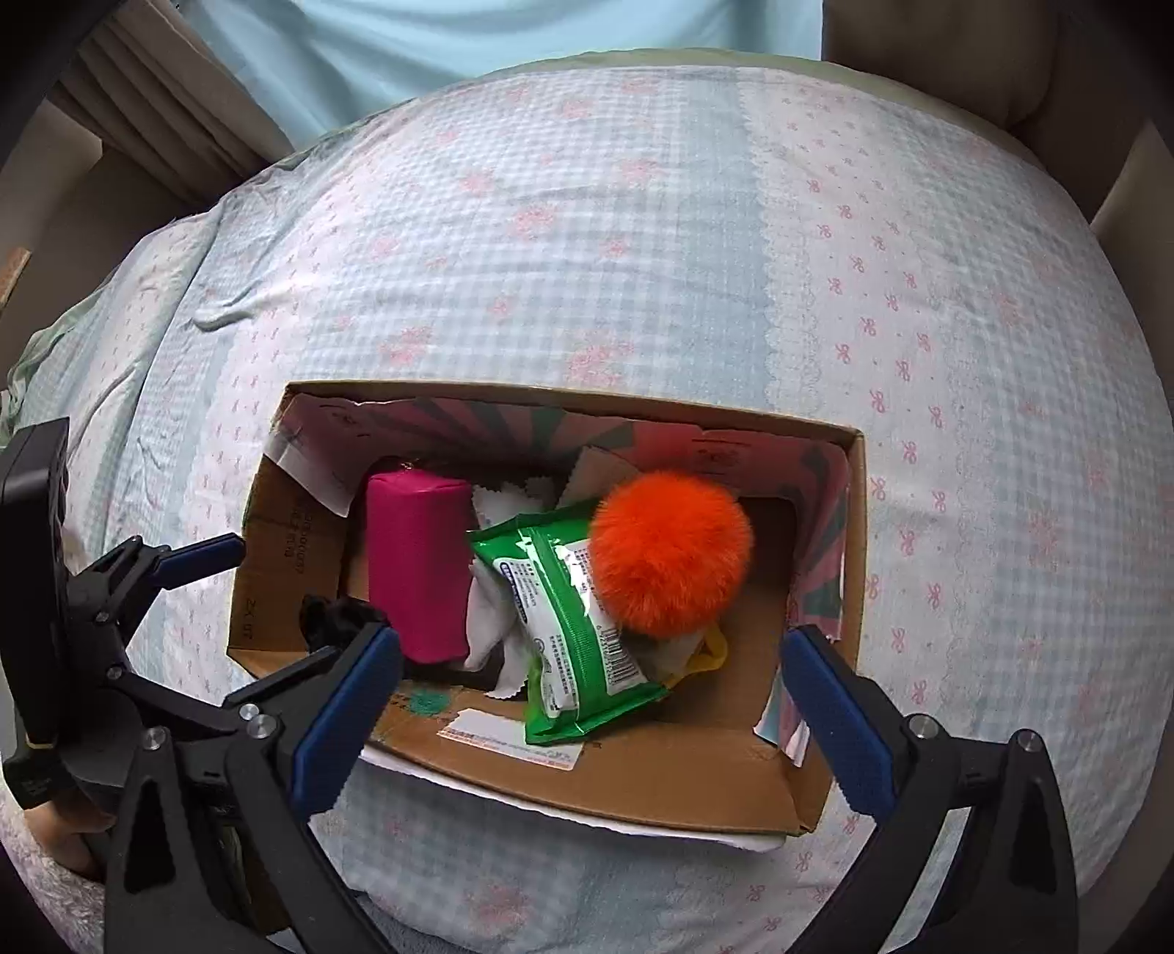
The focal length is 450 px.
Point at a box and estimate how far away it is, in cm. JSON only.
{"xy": [687, 763], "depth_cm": 18.0}
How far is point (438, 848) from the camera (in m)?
0.240
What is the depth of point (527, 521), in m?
0.222
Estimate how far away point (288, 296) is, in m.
0.407
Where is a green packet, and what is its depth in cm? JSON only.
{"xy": [585, 677], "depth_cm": 18.8}
